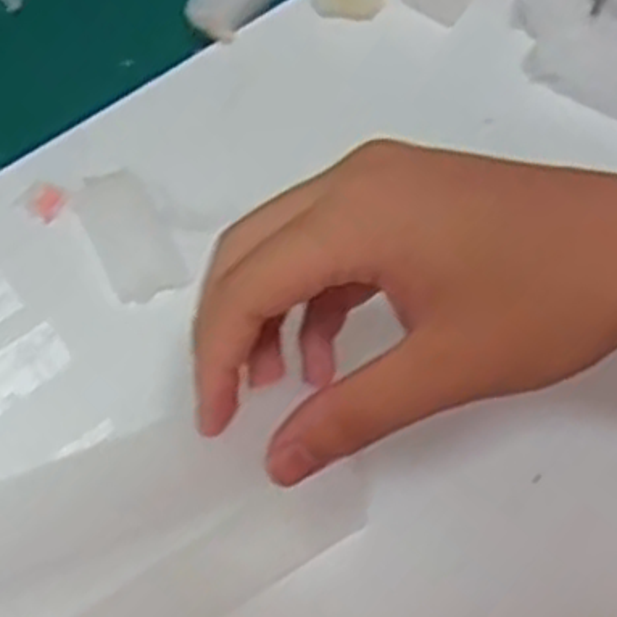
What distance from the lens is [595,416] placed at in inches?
15.42

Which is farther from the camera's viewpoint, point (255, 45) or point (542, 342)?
point (255, 45)

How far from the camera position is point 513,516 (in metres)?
0.380

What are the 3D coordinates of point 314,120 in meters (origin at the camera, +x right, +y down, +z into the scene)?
(0.003, -0.084, 0.473)

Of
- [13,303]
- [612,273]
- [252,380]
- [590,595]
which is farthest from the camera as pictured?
[13,303]

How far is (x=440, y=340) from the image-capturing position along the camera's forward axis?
0.276 m

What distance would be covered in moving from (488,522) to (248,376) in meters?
0.111

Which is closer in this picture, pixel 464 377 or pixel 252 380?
pixel 464 377

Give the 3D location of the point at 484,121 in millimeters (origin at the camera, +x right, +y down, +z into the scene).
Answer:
(77, -82, 468)

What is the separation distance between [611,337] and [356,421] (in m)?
0.070

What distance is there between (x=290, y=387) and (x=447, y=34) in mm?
231

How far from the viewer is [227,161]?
45.9 cm

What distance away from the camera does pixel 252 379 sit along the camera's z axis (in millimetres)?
329

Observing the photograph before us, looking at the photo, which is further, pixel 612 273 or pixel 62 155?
pixel 62 155

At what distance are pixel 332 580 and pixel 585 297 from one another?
150 mm

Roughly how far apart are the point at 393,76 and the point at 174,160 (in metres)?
0.109

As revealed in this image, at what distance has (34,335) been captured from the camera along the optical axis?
1.373ft

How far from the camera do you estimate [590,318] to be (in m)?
0.270

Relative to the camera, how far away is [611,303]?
269 mm

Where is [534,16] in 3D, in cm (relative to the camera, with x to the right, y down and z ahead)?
(10.1, -13.2, 48.2)

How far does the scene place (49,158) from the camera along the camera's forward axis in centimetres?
44.9

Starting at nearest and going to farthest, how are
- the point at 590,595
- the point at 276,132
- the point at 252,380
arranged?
the point at 252,380 < the point at 590,595 < the point at 276,132
